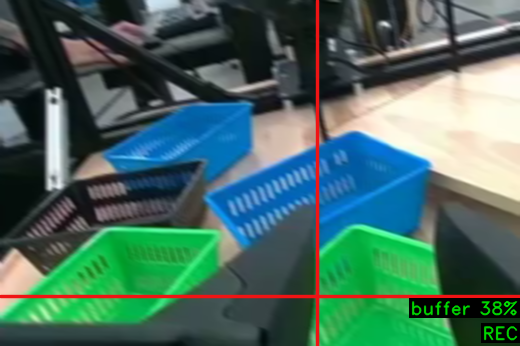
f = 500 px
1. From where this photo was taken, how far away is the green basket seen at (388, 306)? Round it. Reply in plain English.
That's 31 cm.
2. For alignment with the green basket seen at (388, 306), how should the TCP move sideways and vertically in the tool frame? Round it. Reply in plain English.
That's 3 cm to the right and 15 cm down.
